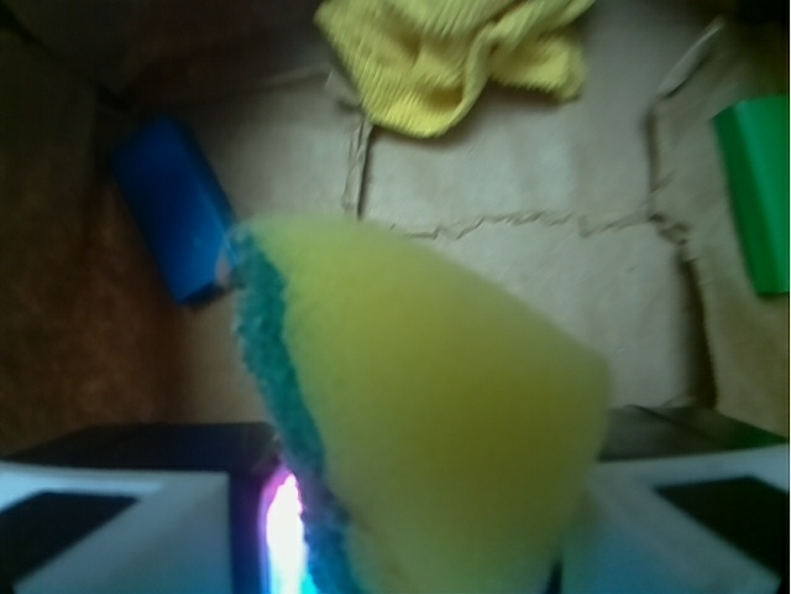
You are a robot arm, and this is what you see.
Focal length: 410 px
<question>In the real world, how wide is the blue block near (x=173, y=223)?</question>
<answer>3.3 cm</answer>
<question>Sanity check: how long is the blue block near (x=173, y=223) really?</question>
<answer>6.6 cm</answer>
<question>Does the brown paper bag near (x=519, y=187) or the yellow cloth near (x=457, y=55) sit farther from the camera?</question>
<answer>the brown paper bag</answer>
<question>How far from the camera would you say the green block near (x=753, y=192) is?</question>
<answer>12.0 cm</answer>
